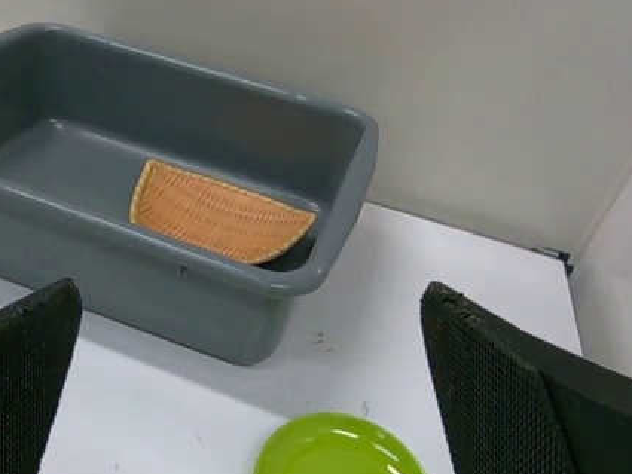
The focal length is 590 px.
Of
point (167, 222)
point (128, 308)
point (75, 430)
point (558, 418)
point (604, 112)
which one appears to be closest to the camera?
point (558, 418)

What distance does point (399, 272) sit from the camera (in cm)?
73.8

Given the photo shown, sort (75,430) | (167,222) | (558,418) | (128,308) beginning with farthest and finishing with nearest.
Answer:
1. (167,222)
2. (128,308)
3. (75,430)
4. (558,418)

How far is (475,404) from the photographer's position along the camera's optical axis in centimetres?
11.3

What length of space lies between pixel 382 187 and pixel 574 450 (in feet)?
2.589

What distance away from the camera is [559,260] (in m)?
0.834

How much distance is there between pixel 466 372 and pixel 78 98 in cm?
82.2

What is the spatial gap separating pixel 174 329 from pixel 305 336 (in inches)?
5.55

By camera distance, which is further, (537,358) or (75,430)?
(75,430)

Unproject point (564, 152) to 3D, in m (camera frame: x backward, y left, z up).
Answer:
(-0.763, -0.315, 0.109)

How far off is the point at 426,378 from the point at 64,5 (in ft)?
2.292

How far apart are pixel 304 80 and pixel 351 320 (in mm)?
335

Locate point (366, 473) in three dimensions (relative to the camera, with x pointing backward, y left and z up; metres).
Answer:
(-0.505, -0.042, -0.201)

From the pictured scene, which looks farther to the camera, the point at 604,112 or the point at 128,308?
the point at 604,112

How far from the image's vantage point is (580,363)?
0.094 m

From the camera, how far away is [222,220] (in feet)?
2.299

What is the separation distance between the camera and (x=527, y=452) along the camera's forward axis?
0.091 m

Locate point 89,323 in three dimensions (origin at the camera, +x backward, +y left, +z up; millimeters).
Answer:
(-569, 226, -86)

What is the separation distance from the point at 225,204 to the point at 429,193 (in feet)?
0.980

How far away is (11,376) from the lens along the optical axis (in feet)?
0.352

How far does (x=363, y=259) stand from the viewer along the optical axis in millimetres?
745

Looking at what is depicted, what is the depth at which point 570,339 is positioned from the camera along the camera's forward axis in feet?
2.321

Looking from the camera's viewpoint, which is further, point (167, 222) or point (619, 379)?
point (167, 222)
